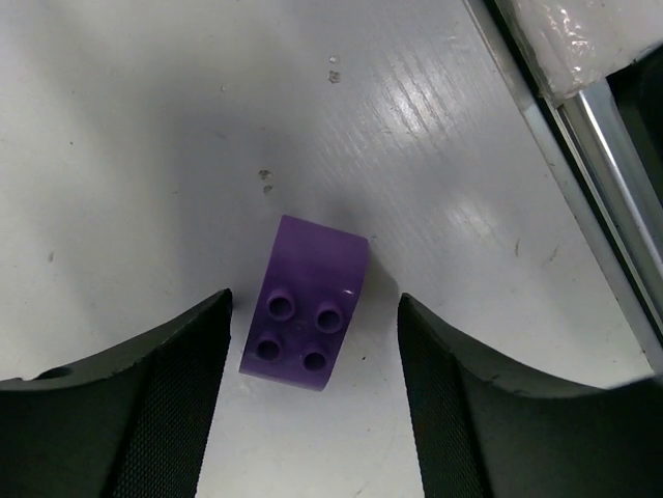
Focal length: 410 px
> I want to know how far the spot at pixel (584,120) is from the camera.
133 mm.
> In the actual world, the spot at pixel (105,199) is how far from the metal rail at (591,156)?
168 mm.
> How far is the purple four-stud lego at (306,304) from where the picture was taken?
135 mm.
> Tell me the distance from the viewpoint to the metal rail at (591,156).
138 mm.
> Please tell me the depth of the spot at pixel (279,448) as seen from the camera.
174 mm.
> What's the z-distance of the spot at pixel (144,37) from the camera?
124 mm.
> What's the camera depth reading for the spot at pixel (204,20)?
123 mm.
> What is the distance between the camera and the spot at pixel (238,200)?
140 mm.
